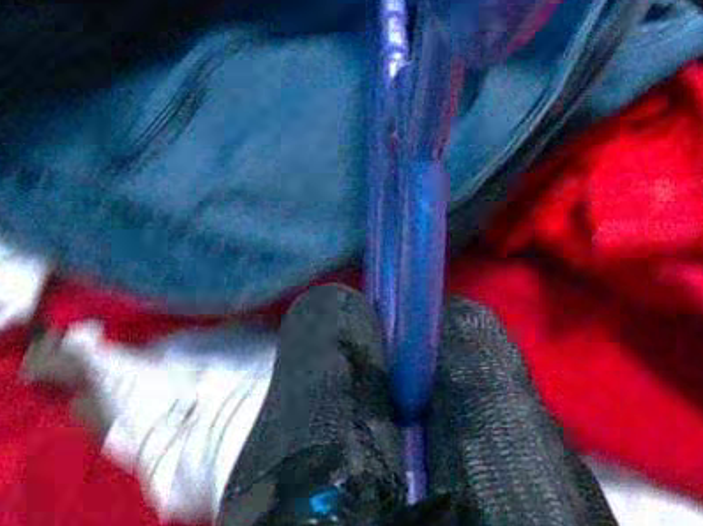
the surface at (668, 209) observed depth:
20.9 cm
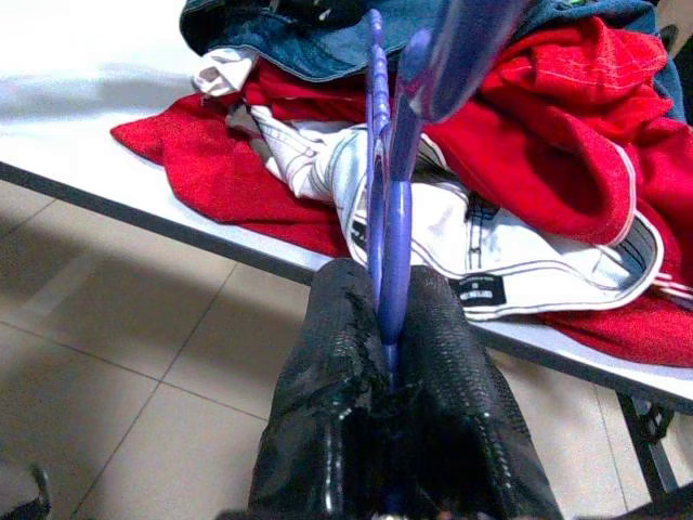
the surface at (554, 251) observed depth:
27.0 cm
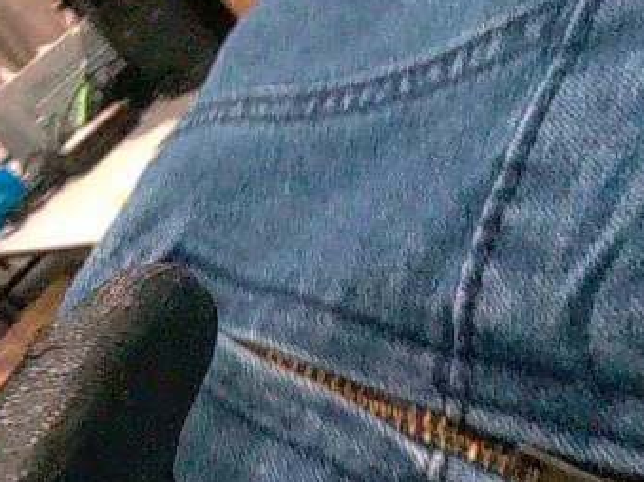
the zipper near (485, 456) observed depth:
8.9 cm
